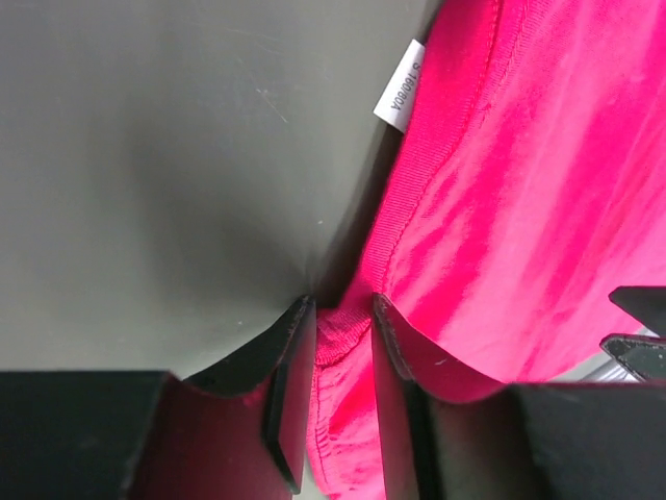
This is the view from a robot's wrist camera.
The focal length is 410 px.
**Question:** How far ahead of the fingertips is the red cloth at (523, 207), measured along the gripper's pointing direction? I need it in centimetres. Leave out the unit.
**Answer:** 6.2

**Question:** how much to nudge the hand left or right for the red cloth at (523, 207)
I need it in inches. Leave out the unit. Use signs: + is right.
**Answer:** +3.5

